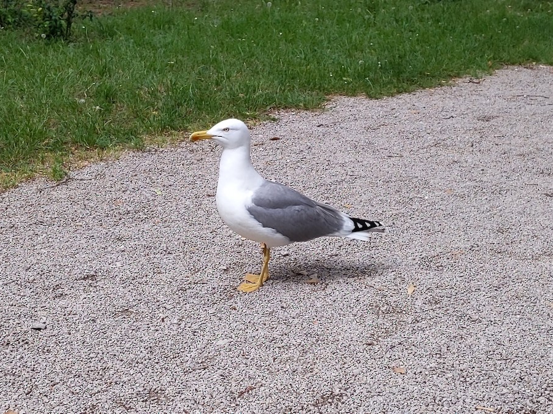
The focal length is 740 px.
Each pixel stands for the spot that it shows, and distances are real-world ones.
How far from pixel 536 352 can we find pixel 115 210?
9.67 ft

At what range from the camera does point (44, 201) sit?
203 inches

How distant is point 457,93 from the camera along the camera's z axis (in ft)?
26.7

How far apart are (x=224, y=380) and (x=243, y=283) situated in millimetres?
886

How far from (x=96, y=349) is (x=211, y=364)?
0.55m

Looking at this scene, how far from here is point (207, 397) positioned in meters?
3.05

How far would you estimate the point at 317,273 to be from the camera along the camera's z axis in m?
4.14

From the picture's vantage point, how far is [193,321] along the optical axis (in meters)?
3.63

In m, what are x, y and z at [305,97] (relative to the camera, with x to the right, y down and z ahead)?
(0.30, -1.13, 7.58)

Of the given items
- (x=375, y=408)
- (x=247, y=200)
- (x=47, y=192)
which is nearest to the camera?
(x=375, y=408)

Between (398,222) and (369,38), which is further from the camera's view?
(369,38)

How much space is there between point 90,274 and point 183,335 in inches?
35.0

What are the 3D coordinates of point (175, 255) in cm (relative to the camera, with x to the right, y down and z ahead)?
(-60, 29, 438)

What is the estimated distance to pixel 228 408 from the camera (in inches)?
118

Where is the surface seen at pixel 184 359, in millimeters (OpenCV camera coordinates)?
(-413, 685, 3308)

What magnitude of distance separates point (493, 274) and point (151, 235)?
2.08 m

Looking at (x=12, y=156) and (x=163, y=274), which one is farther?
(x=12, y=156)

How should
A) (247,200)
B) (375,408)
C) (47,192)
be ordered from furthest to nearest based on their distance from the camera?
(47,192) > (247,200) > (375,408)

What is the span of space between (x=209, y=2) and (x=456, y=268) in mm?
9096

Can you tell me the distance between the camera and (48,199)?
17.1 feet

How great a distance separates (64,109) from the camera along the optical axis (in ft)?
21.7

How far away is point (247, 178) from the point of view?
12.4 ft

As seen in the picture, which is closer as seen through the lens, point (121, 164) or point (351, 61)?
point (121, 164)
